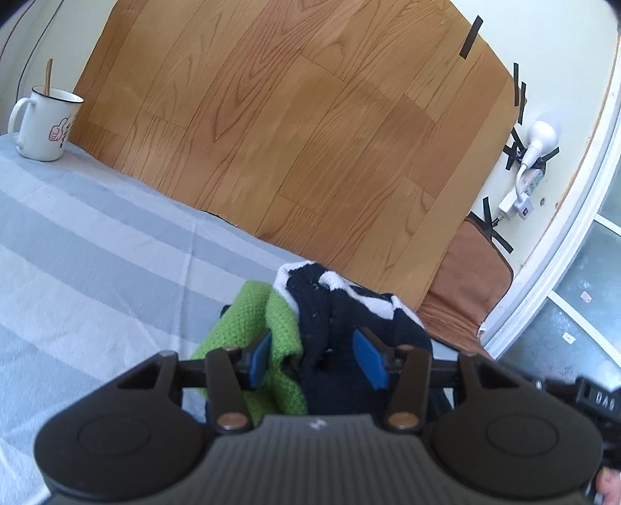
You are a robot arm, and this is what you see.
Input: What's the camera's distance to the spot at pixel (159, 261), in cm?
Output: 23.0 centimeters
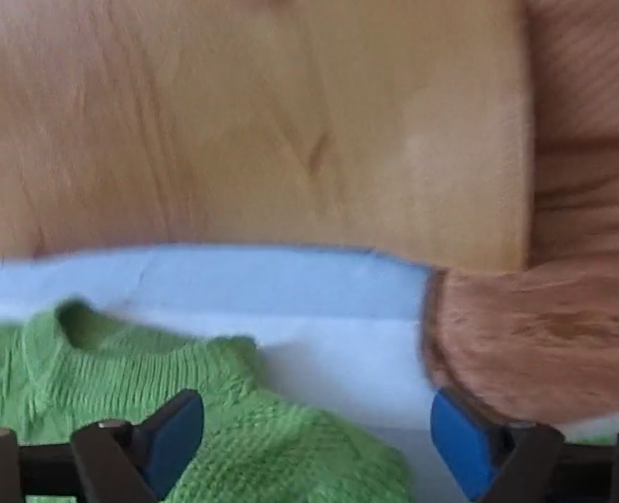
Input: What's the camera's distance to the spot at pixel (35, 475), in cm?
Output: 7.5 centimeters
